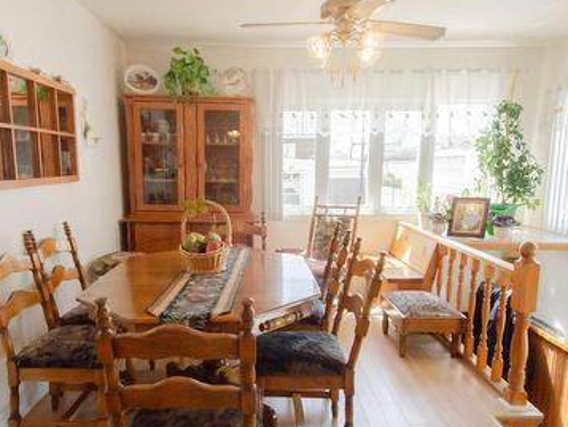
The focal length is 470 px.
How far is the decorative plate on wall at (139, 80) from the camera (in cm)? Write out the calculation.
Opposite edges: (123, 79), (160, 79)
Actual size ≈ 31.3 cm
Apparent size = 160 − 123 = 37 px
Depth = focal length × actual size / apparent size = 470 × 31.3 / 37 = 397.6 cm
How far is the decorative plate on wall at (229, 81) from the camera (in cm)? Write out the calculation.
Opposite edges: (215, 81), (247, 81)
Actual size ≈ 27.4 cm
Apparent size = 247 − 215 = 32 px
Depth = focal length × actual size / apparent size = 470 × 27.4 / 32 = 402.4 cm
